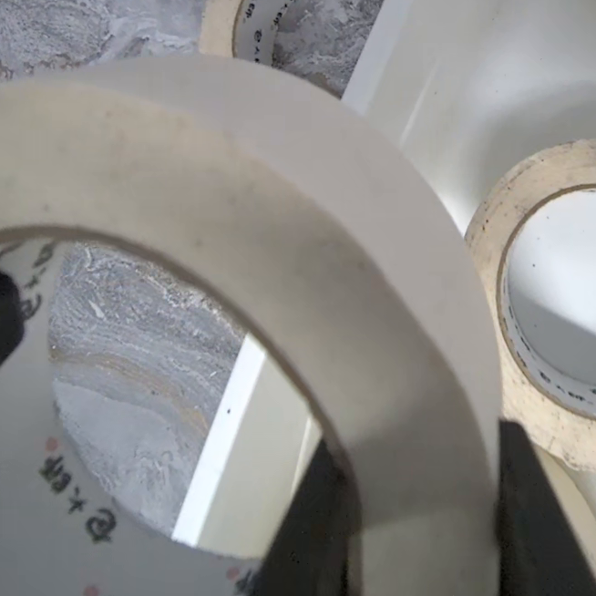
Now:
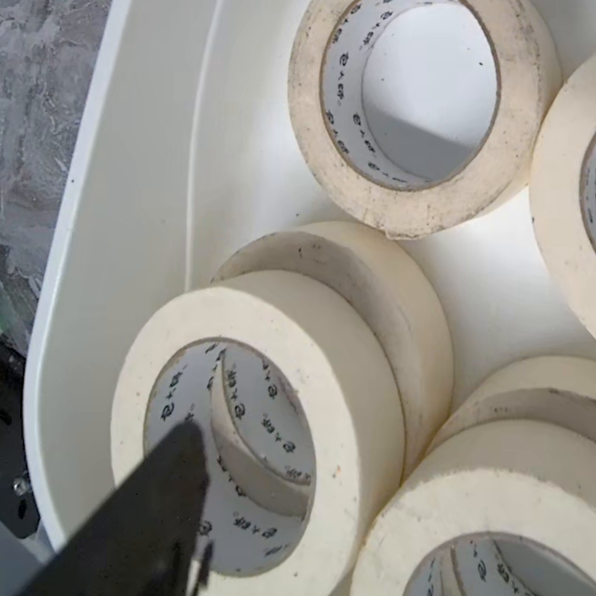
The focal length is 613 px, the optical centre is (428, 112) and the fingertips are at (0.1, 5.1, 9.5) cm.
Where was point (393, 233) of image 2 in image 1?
[579, 466]
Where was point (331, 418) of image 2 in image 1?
out of view
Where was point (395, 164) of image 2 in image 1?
[550, 364]
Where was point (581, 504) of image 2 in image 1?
out of view
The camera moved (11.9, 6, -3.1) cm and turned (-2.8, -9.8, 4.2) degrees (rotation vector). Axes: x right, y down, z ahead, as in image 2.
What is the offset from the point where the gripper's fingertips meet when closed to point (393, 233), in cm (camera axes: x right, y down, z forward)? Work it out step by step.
Match in image 1: (579, 466)
Lens distortion: small
Corrected for the turn = (579, 466) rotated by (2.8, 9.8, -4.2) degrees = (716, 431)
Disparity in x = 716 − 393 = 323 px
Pixels from centre = 716 − 428 = 288 px
Depth = (focal length × move right − pixels from centre × move ahead) ÷ disparity = (613 × 11.9 − 288 × (-3.1)) ÷ 323 = (7294.7 − (-892.8)) ÷ 323 = 8187.5 ÷ 323 = 25.3 cm
Right of the camera ≈ -1.5 cm
Down from the camera ≈ 4.7 cm
From the fingertips = (right, down, depth) − fingertips = (-1.5, 4.7, 25.3) − (0.1, 5.1, 9.5) = (-1.6, -0.4, 15.8) cm
Would the fingertips close on that exact spot? no
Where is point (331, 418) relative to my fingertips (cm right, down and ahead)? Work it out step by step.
Match in image 1: out of view, so can't triangulate
Depth ≈ 21.4 cm
Right of the camera ≈ -3.4 cm
Down from the camera ≈ 10.0 cm
From the fingertips = (right, down, depth) − fingertips = (-3.4, 10.0, 21.4) − (0.1, 5.1, 9.5) = (-3.5, 4.9, 11.9) cm
Would the fingertips close on that exact spot? no
